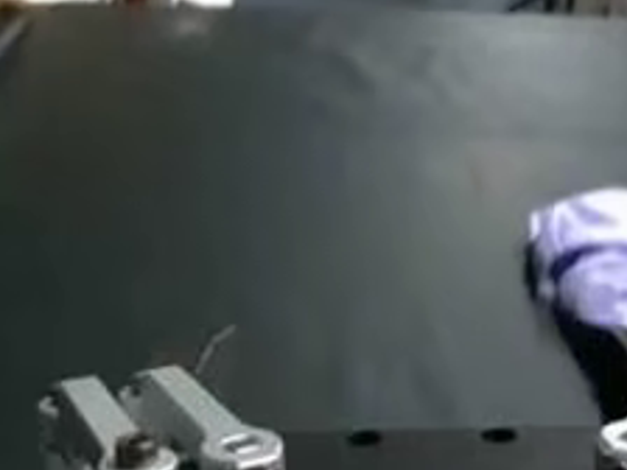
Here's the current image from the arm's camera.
Query: Camera-to-spot at pixel (474, 177) range?
Result: ~50.9cm.
Query: Figure out whether the spot at pixel (169, 328) or the spot at pixel (312, 222) is nearer the camera.
Result: The spot at pixel (169, 328).
Query: Please report the distance between the lens and the spot at pixel (589, 381).
Result: ~37.6cm.
Query: From the spot at pixel (589, 381), how far is the spot at pixel (236, 295)?
Result: ~15.6cm.
Query: Is the camera more than 66cm away from the spot at pixel (99, 186)? Answer yes or no.
Result: No.
Query: How far back from the lens is the spot at pixel (575, 99)?
Result: ~59.0cm.
Query: depth of the spot at pixel (236, 295)
Result: ~42.1cm.
